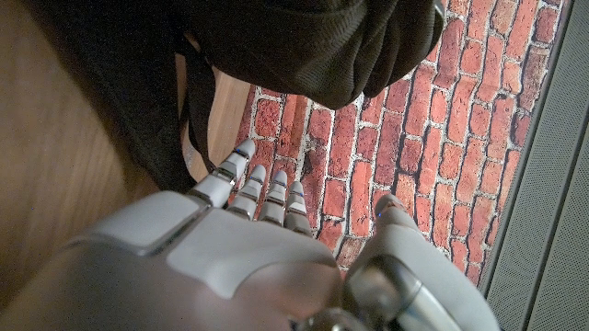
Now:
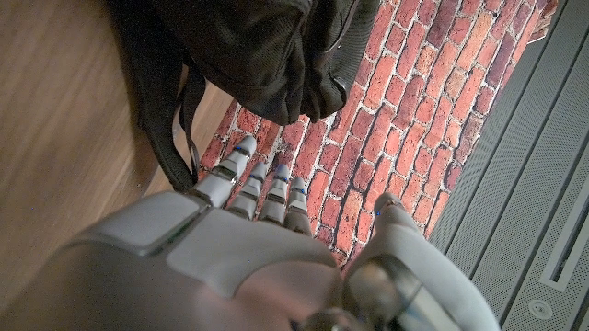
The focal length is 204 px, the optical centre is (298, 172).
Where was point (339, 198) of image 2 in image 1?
[387, 187]
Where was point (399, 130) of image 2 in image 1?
[444, 89]
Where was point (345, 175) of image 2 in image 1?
[389, 158]
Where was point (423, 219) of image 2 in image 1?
[493, 188]
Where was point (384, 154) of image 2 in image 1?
[430, 122]
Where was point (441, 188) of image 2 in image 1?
[509, 147]
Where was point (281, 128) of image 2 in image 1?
[305, 122]
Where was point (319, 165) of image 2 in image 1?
[358, 155]
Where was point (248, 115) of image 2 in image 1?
[266, 117]
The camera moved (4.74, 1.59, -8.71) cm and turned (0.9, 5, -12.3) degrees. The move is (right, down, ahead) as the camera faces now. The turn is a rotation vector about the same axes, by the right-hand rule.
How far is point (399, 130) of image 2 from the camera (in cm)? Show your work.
Same point in image 1: (444, 89)
Lens distortion: small, but non-square pixels can throw off triangulation
Depth by eye ≈ 70.6 cm
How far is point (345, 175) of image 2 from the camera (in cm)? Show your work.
Same point in image 1: (389, 158)
Lens distortion: small
Without the rotation = (389, 158) rotated by (-0.9, -5, 12.3) degrees = (369, 179)
Shift in x = 369 − 345 = 24 px
Pixels from centre = 369 − 298 = 71 px
Depth = (focal length × move right − pixels from centre × move ahead) ÷ shift = (204 × 4.74 − 71 × (-8.71)) ÷ 24 = (966.96 − (-618.41)) ÷ 24 = 1585.37 ÷ 24 = 66.1 cm
